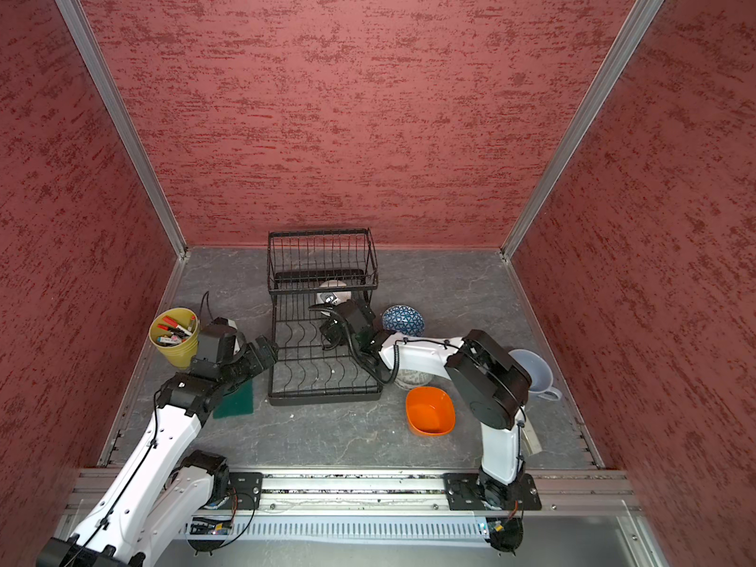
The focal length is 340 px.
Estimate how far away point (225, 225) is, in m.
1.20
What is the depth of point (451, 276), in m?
1.17
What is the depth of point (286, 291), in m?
0.80
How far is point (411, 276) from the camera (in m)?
1.17
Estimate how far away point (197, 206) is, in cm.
113.5
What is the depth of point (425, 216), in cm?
115.8
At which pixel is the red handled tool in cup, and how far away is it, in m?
(175, 329), 0.890 m
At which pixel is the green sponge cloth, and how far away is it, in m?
(238, 401), 0.878 m
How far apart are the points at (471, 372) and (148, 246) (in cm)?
98.6
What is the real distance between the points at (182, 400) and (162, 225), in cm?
80.3
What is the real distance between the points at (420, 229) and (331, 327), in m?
0.56
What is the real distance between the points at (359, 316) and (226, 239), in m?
0.71
